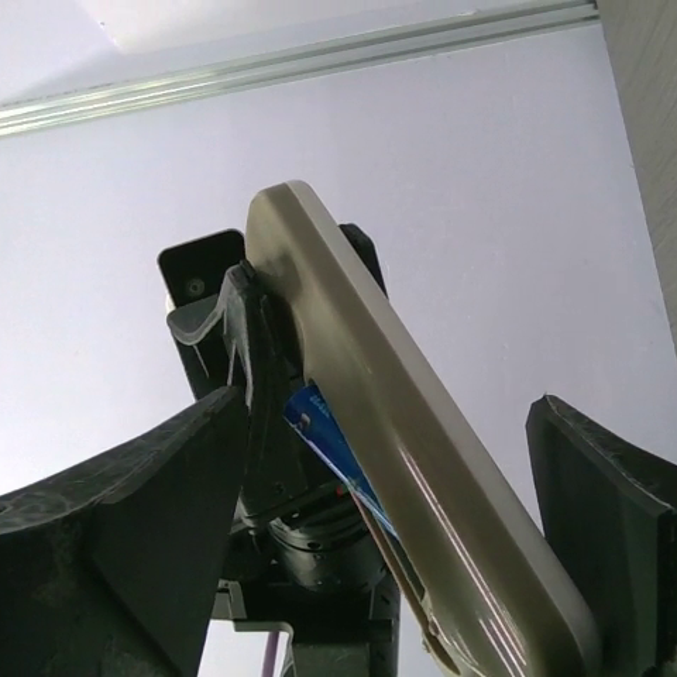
The blue battery at (306, 409) lies roughly 2.2 cm from the fingertips.
